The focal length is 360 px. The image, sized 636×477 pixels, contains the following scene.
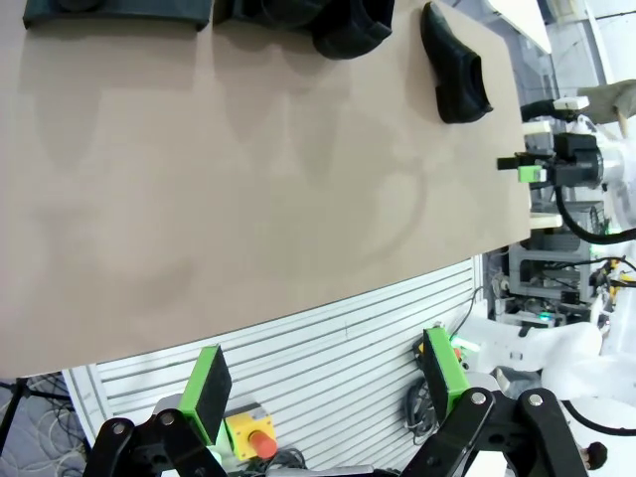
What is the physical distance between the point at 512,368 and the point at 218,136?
0.86 meters

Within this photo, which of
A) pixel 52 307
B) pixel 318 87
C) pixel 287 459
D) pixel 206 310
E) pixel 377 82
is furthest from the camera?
pixel 287 459

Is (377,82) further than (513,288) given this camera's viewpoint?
No

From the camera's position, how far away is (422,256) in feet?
2.11

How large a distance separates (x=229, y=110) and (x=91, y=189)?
0.629 ft

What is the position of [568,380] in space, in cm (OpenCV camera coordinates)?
(55.8, 30.3, 63.1)

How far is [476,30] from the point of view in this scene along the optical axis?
0.75 m

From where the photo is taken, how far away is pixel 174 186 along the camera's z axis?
389mm

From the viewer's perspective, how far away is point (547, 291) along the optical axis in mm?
2371

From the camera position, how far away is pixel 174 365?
528 mm

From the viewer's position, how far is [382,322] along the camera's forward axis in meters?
0.78

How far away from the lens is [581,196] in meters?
3.18

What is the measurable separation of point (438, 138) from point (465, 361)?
59.0 centimetres

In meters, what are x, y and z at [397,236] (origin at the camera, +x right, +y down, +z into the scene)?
(0.133, -0.014, 0.600)

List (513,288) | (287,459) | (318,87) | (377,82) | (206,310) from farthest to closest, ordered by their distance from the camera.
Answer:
1. (513,288)
2. (287,459)
3. (377,82)
4. (318,87)
5. (206,310)

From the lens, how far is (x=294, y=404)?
65.9cm

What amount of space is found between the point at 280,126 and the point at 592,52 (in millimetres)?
3931

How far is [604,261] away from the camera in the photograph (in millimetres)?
2129

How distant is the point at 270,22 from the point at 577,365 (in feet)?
2.81

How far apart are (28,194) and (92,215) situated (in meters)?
0.08

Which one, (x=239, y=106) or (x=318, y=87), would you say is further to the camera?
(x=318, y=87)

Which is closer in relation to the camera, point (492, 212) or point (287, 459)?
point (287, 459)

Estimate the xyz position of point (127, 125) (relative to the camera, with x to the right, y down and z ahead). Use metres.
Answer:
(-0.215, -0.133, 0.351)
